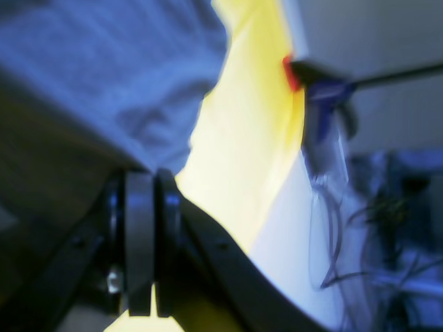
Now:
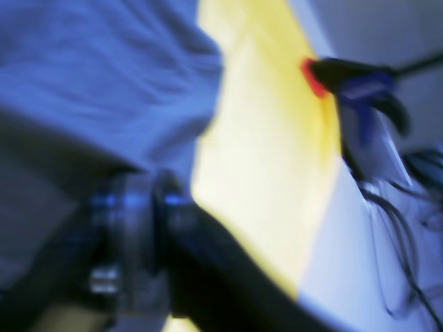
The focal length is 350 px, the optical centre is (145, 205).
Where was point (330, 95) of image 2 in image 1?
[301, 92]
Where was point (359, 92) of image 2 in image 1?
[324, 94]
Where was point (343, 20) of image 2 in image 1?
[322, 29]
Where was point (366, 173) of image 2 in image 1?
[317, 165]
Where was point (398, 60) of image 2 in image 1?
[360, 69]
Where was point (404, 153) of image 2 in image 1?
[348, 154]
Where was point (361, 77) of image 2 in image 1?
[327, 81]
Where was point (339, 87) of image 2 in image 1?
[309, 87]
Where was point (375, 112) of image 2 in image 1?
[333, 114]
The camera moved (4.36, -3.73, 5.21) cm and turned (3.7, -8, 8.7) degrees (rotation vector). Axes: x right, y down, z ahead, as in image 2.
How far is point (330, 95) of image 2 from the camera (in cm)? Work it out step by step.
In image 1: (301, 92)
Lens distortion: small
Without the rotation = (301, 92) rotated by (-3.7, 8, -8.7) degrees = (341, 82)
Parallax in y = 82 - 95 = -13 px
Pixels from centre = 82 - 205 = -123 px
Depth = (focal length * move down - pixels from centre * move ahead) / parallax = (350 * (-3.73) - (-123) * 5.21) / (-13) = (-1305.5 - (-640.83)) / (-13) = -664.67 / (-13) = 51.1 cm
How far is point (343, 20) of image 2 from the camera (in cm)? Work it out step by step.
In image 1: (322, 29)
Lens distortion: small
Without the rotation = (322, 29) rotated by (-3.7, 8, -8.7) degrees = (351, 15)
Parallax in x = 351 - 343 = 8 px, too small to triangulate
Depth by eye ≈ 52.7 cm
